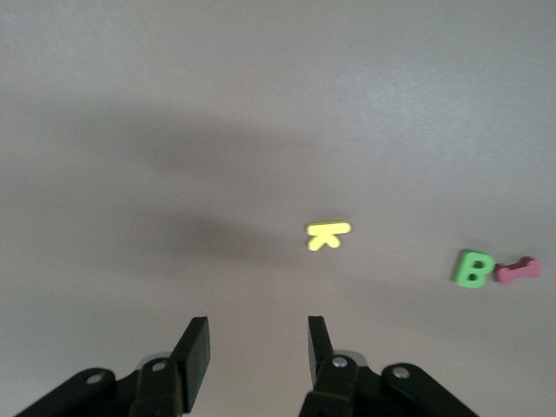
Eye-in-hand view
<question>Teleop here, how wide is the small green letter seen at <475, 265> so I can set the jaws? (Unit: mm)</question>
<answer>25 mm</answer>
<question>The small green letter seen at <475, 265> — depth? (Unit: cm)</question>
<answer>28.2 cm</answer>
